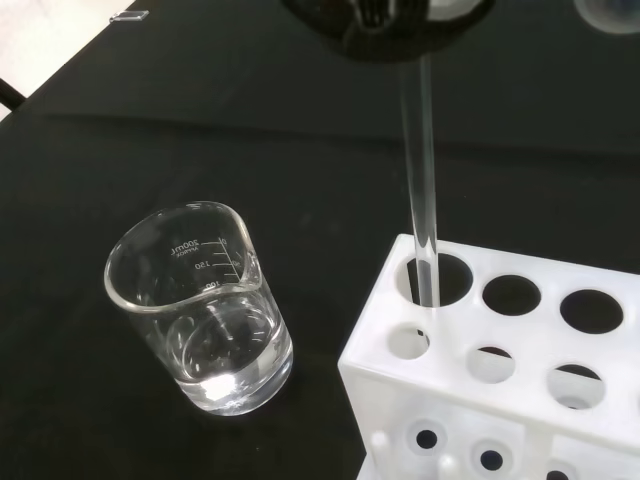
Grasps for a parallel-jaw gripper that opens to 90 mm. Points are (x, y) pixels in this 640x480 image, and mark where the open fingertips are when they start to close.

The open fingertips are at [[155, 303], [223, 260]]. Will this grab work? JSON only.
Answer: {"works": false, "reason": "too_narrow"}

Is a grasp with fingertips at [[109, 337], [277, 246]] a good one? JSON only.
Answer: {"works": true}

